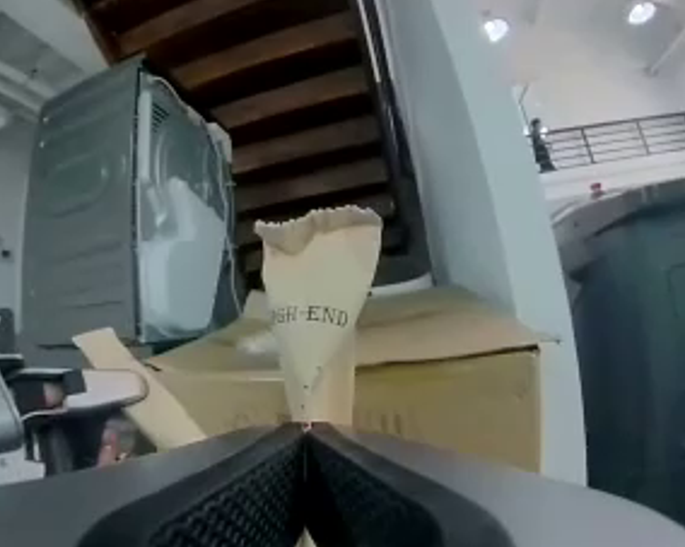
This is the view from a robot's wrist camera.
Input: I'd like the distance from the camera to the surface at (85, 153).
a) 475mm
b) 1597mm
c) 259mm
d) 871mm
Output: d
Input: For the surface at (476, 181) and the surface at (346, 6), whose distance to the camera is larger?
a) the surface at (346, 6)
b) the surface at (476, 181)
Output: a
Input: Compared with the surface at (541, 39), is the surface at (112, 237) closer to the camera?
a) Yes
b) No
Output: a
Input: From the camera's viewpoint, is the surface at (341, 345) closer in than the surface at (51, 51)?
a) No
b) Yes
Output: b
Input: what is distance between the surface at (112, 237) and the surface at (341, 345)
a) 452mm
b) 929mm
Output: b
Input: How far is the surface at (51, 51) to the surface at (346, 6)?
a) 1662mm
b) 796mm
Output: a
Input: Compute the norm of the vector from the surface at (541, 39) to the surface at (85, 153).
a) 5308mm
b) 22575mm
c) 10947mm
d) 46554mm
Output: a
